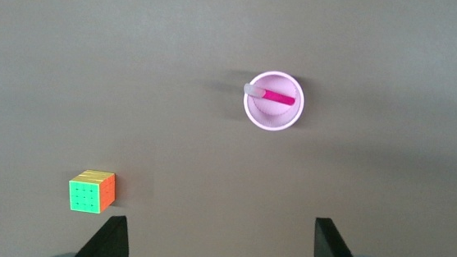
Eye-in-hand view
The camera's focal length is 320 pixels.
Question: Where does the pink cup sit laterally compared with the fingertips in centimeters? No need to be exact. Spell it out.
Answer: Six centimetres to the right.

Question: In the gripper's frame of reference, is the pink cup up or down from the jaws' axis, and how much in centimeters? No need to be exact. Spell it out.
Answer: Three centimetres up.

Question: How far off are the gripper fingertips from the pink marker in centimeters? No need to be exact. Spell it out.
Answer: Thirty-two centimetres.

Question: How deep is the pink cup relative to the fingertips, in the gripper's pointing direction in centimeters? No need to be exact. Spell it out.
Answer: Forty-one centimetres.

